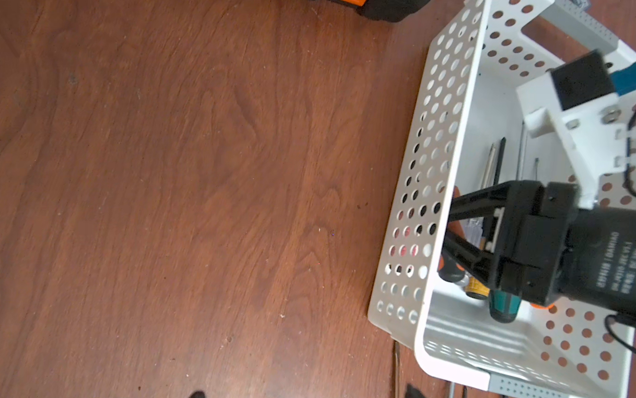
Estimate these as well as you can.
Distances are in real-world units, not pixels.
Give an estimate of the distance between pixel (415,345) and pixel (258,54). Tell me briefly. The distance of pixel (415,345) from pixel (258,54) is about 24.4 centimetres.
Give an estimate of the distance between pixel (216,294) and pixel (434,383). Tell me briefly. The distance of pixel (216,294) from pixel (434,383) is about 21.7 centimetres.
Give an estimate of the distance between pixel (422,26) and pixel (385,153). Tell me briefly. The distance of pixel (422,26) from pixel (385,153) is about 13.4 centimetres.
